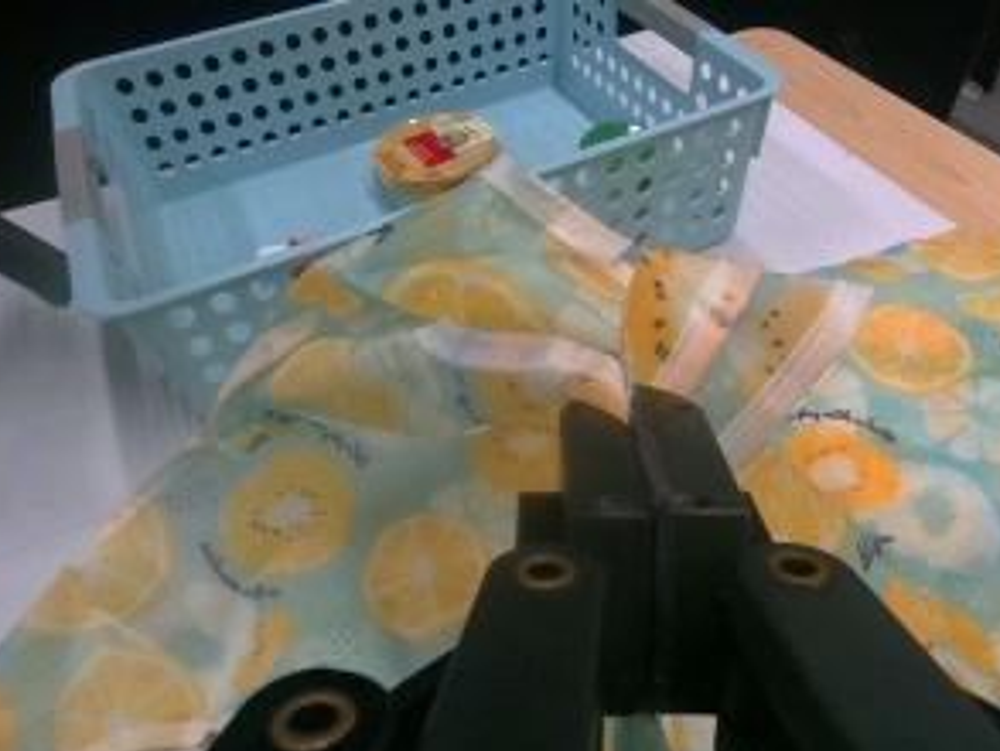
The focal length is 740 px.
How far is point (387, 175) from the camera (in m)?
0.391
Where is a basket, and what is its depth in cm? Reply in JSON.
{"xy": [220, 124], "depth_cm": 41.2}
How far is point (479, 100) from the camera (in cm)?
47.3
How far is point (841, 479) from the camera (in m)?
0.282
